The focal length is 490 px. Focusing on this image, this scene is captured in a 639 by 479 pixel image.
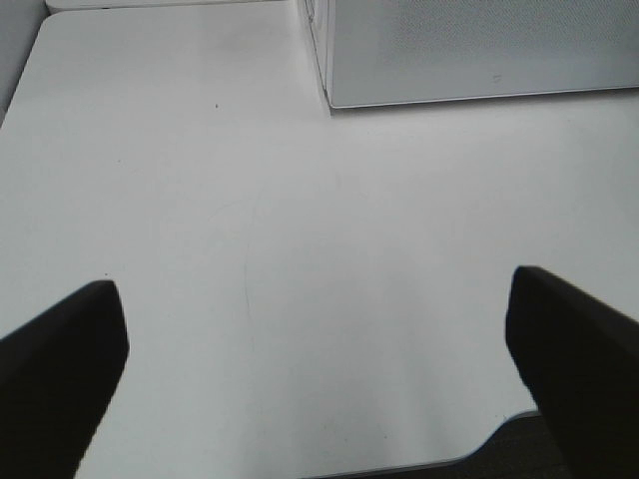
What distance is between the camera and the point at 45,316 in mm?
98

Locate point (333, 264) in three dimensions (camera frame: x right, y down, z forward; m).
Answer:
(0.014, 0.041, 0.421)

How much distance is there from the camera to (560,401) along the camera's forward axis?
10.2 cm

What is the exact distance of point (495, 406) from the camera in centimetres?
34.5

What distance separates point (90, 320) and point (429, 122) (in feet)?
1.588

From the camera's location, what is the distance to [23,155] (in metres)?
0.506

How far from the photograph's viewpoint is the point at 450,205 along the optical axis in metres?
0.464

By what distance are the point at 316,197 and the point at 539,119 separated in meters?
0.270

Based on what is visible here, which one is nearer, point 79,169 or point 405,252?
point 405,252

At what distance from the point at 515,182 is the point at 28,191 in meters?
0.469

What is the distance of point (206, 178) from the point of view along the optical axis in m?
0.486

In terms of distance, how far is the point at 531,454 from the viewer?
335 millimetres

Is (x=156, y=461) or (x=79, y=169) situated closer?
(x=156, y=461)

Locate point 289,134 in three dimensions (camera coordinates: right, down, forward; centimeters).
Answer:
(-3.1, -9.0, 52.8)

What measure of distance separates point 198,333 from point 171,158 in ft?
0.667

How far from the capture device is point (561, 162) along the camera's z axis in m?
0.500

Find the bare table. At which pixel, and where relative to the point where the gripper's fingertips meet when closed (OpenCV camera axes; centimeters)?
(300, 249), offset (-1.5, -0.3, 31.0)

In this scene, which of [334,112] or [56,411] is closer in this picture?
[56,411]
